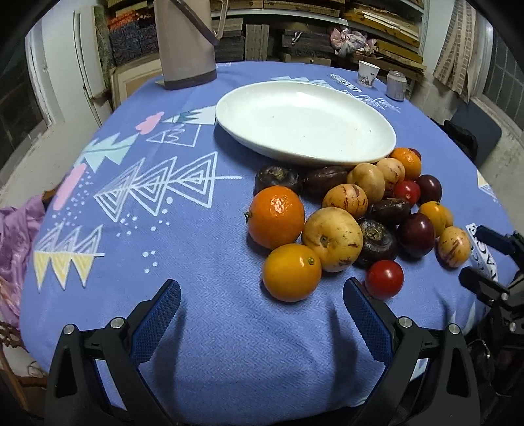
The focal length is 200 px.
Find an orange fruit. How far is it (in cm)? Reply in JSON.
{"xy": [275, 218], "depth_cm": 13.0}
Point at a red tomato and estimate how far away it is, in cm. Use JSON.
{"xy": [384, 278], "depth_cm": 11.5}
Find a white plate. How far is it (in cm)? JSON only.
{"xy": [295, 122], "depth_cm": 26.6}
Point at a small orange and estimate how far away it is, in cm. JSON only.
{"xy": [412, 163], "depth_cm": 18.5}
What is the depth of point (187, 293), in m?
0.135
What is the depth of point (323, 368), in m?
0.103
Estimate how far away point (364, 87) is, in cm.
46.4
